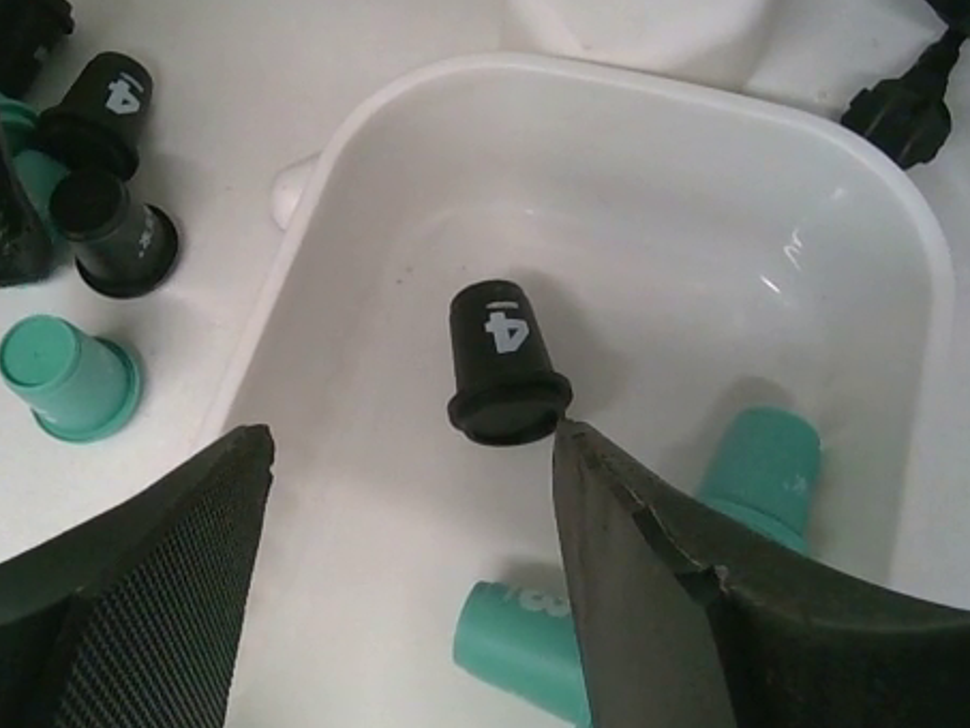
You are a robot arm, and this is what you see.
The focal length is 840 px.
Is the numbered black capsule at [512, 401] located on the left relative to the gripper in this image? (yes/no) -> No
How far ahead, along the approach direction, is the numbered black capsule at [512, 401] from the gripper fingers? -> 2.3 inches
